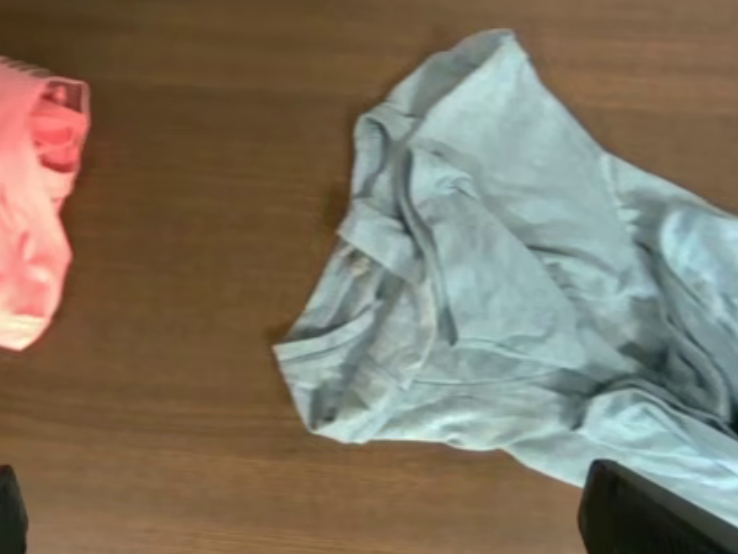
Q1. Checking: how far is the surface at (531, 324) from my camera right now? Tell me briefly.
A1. Maybe 40.3 cm.

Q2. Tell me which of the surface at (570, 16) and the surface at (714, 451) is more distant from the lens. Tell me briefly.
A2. the surface at (570, 16)

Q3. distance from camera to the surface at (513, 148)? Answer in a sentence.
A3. It's roughly 44.4 cm from the lens.

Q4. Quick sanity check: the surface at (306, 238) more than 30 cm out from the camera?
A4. Yes.

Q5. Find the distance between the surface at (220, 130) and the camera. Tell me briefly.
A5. Approximately 44.0 cm.

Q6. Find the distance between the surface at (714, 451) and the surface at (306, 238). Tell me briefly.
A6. About 30.5 cm apart.

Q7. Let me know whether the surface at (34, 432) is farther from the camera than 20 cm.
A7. Yes.

